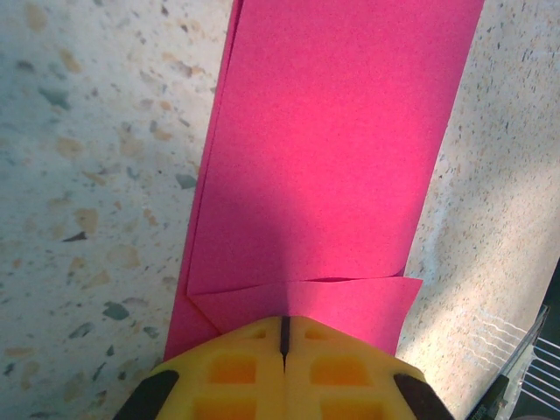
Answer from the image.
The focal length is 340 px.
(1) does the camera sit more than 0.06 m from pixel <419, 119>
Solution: yes
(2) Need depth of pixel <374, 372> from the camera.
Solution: 0.063 m
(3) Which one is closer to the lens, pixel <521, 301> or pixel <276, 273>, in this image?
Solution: pixel <276, 273>
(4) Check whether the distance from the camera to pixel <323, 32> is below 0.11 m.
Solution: yes
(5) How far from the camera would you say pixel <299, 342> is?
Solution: 0.075 m
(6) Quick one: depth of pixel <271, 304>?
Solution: 0.088 m
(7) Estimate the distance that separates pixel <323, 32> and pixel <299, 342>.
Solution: 0.068 m
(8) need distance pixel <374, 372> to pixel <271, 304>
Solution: 0.032 m
